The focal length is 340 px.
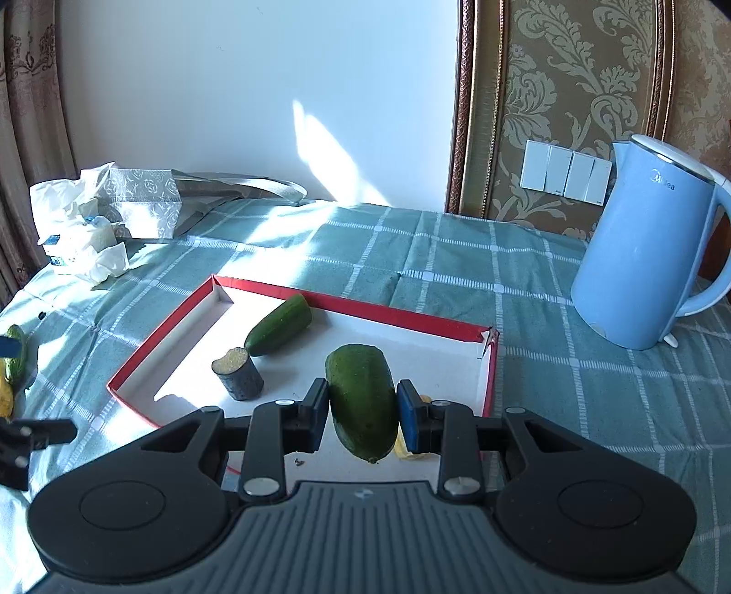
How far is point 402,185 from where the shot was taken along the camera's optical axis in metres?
0.682

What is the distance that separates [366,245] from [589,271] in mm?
305

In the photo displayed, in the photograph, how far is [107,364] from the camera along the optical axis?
1.005 feet

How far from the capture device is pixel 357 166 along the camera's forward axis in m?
0.688

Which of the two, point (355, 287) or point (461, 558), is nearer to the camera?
point (461, 558)

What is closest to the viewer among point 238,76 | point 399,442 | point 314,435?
point 314,435

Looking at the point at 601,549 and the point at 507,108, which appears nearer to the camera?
the point at 601,549

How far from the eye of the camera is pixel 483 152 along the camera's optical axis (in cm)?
52.1

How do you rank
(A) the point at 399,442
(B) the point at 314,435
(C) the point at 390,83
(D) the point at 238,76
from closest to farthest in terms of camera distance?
(B) the point at 314,435 → (A) the point at 399,442 → (C) the point at 390,83 → (D) the point at 238,76

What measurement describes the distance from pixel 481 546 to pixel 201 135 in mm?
921

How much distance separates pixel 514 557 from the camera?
3.7 centimetres

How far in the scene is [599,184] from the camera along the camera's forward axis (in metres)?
0.484

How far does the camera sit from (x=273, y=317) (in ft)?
1.047

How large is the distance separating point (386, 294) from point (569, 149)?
0.429 meters

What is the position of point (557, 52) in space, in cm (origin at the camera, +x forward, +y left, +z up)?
(37.5, -31.9, 41.1)

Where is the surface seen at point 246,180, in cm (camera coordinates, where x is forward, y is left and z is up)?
(54.7, 20.2, 21.6)

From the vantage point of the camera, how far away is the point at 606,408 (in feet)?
0.859

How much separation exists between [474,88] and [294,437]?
22.22 inches

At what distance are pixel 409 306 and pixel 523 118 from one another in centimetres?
39.3

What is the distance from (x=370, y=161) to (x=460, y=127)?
0.753 feet

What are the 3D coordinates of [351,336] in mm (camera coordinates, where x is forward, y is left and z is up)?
(338, 11, -31)

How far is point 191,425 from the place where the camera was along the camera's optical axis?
0.255 ft
